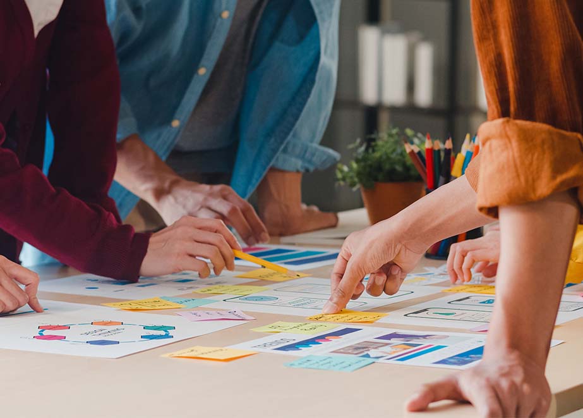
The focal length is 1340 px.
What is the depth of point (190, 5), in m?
2.287
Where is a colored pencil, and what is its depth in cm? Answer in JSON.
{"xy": [261, 262], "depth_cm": 182.6}
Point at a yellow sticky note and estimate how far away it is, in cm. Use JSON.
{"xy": [210, 353], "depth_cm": 136.7}
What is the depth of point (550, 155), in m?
1.178
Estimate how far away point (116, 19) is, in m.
2.159
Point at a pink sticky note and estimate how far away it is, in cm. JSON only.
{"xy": [215, 315], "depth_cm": 153.1}
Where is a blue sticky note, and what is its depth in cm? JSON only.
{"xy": [331, 362], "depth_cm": 132.1}
